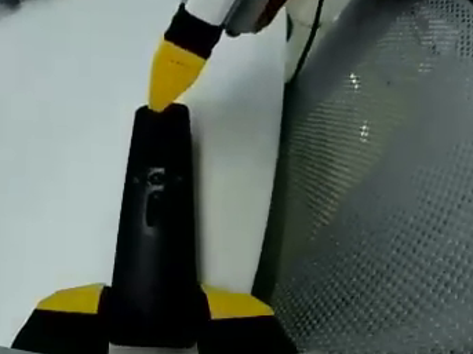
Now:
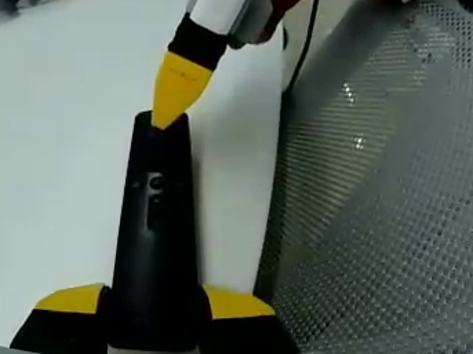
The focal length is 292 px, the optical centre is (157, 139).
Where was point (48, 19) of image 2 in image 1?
[49, 12]
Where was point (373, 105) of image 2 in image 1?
[376, 97]
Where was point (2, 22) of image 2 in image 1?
[3, 16]
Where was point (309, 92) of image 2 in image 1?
[313, 83]
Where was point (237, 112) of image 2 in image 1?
[239, 103]
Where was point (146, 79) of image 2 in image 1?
[145, 69]
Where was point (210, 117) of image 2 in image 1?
[209, 108]
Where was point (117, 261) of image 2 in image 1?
[117, 259]
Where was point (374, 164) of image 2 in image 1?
[377, 158]
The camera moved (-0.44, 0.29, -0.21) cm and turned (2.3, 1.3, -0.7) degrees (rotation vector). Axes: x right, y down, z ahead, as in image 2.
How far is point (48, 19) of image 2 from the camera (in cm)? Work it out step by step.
In image 1: (49, 12)
Lens distortion: too large to triangulate
Depth by eye ≈ 40.7 cm
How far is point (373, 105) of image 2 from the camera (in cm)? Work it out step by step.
In image 1: (376, 97)
Lens distortion: too large to triangulate
Depth by eye ≈ 13.9 cm
